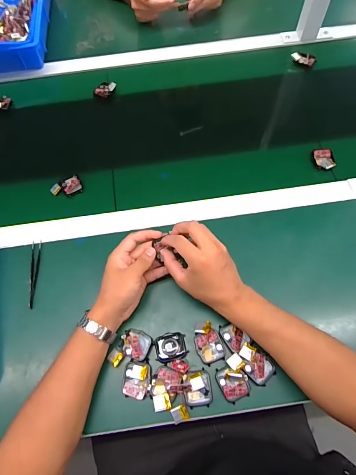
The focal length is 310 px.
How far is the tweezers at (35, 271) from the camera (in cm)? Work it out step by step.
Opposite edges: (35, 244), (31, 309)
Real size across the line of sight ≈ 10.7 cm
Size in pixels = sqrt((35 - 31)^2 + (309 - 244)^2) = 65 px
Depth = focal length * real size / size in pixels = 310 * 10.7 / 65 = 51.0 cm
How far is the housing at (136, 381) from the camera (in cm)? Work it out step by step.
Opposite edges: (137, 362), (137, 400)
Real size across the line of sight ≈ 5.3 cm
Size in pixels = 400 - 362 = 38 px
Depth = focal length * real size / size in pixels = 310 * 5.3 / 38 = 43.2 cm
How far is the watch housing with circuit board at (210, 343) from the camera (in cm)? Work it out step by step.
Opposite edges: (198, 323), (216, 361)
Real size across the line of sight ≈ 6.2 cm
Size in pixels = sqrt((216 - 198)^2 + (361 - 323)^2) = 42 px
Depth = focal length * real size / size in pixels = 310 * 6.2 / 42 = 45.8 cm
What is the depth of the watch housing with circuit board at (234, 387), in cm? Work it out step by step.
Opposite edges: (226, 366), (241, 398)
Real size across the line of sight ≈ 4.8 cm
Size in pixels = sqrt((241 - 226)^2 + (398 - 366)^2) = 35 px
Depth = focal length * real size / size in pixels = 310 * 4.8 / 35 = 42.5 cm
